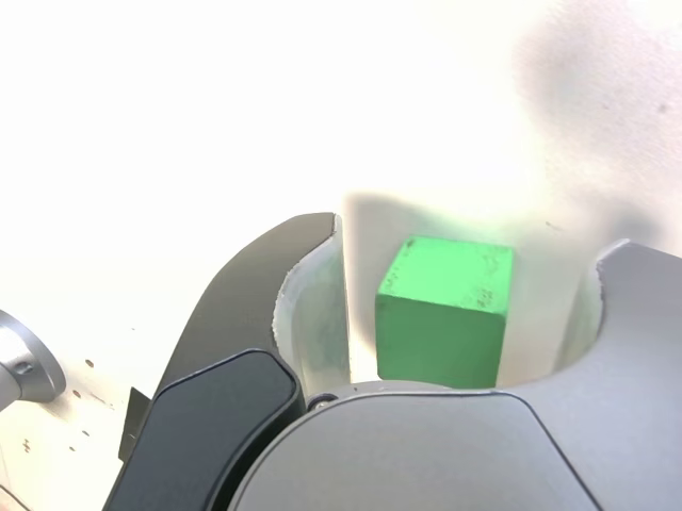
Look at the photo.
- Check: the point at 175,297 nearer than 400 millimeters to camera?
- yes
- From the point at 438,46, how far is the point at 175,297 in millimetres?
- 194 millimeters
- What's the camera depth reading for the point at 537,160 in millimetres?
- 134 millimeters
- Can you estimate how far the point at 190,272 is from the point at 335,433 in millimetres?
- 191 millimeters
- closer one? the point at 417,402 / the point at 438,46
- the point at 417,402
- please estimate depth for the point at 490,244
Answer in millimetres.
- 154 millimeters
